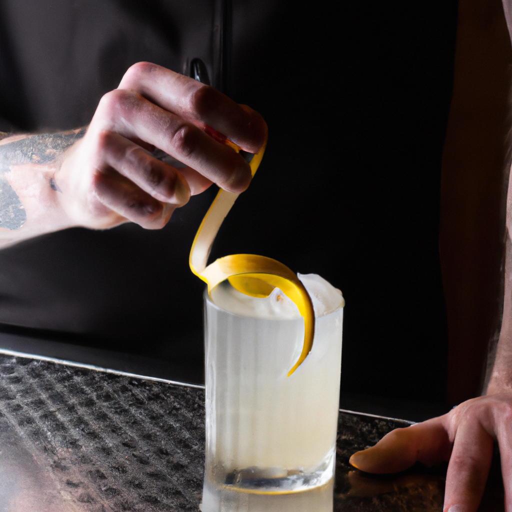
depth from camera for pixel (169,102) Looks like 45.1 centimeters.
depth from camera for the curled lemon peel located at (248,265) Looks like 37.9 centimeters.
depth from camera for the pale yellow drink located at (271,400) Looks like 38.9 centimeters.
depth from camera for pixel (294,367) Looks like 38.1 centimeters.
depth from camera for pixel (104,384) Looks like 52.3 centimeters.
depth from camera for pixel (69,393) Looks like 50.9 centimeters.
